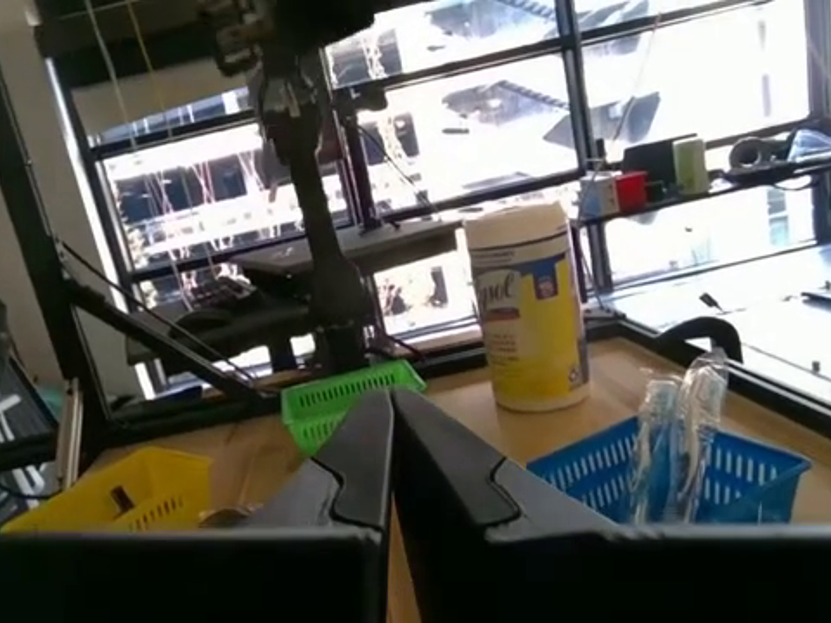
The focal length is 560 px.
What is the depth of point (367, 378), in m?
0.664
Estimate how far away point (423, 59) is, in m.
3.381
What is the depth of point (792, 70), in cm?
335.0
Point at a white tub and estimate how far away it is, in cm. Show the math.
Pixel: (527, 307)
Opposite edges: (514, 205), (543, 411)
Size in the image = sqrt((543 - 514)**2 + (411 - 205)**2) = 208 px
Physical size ~ 21.3 cm
Depth = focal length * physical size / size in the image = 560 * 21.3 / 208 = 57.3 cm
